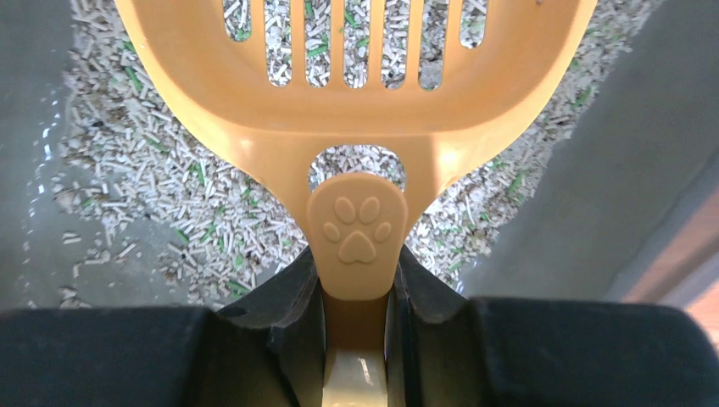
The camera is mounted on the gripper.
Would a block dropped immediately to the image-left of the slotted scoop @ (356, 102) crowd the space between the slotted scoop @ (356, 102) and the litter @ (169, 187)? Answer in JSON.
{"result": "yes"}
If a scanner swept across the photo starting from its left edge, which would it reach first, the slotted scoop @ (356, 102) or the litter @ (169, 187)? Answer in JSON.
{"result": "the litter"}
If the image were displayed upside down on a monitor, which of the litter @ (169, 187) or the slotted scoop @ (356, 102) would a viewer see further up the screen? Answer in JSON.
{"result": "the litter"}
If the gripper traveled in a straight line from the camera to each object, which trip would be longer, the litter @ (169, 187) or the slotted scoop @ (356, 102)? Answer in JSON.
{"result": "the litter"}
